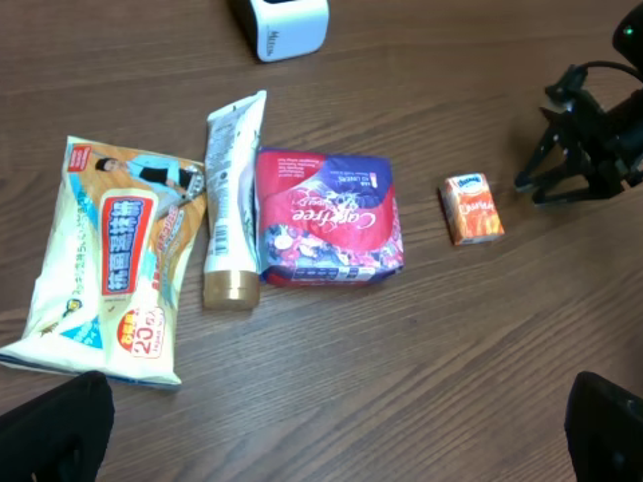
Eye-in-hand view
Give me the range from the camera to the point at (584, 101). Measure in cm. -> 42.7 cm
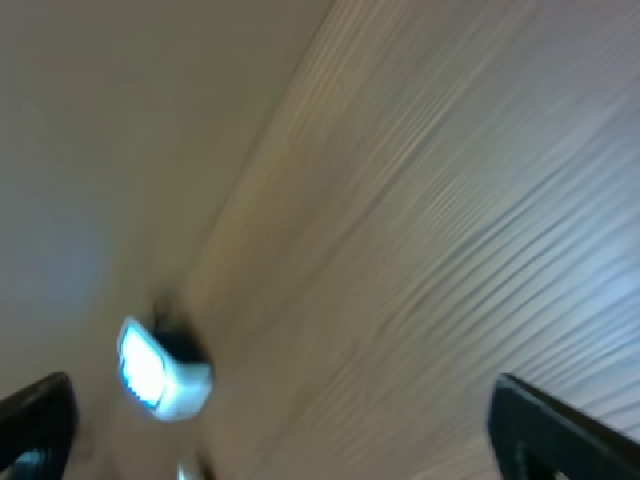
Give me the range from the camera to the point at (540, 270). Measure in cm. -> 30.8 cm
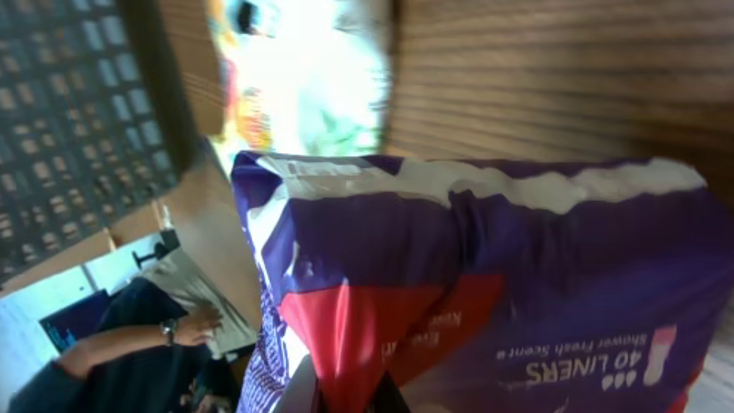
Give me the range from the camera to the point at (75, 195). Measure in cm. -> 47.2 cm
